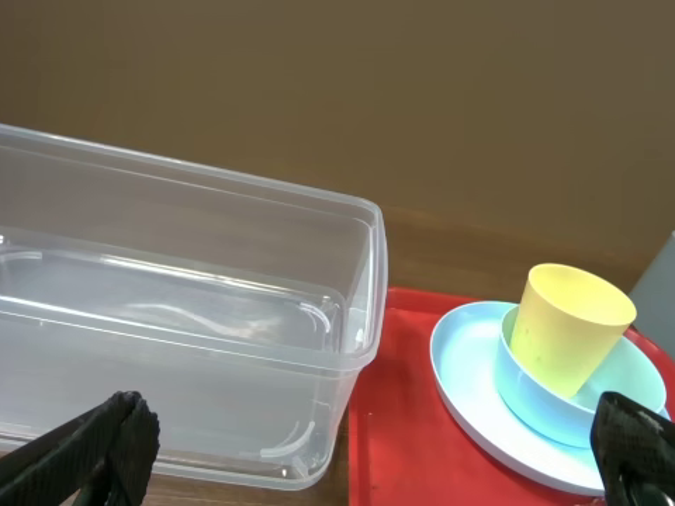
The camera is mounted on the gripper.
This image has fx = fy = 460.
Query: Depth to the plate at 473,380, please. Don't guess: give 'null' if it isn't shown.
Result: Estimated at 345 mm.
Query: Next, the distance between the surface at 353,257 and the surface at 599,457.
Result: roughly 297 mm
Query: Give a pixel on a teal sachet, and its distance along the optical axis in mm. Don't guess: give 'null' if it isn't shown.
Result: null
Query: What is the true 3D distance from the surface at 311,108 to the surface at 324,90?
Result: Approximately 27 mm.
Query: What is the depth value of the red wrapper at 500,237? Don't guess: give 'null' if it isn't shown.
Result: null
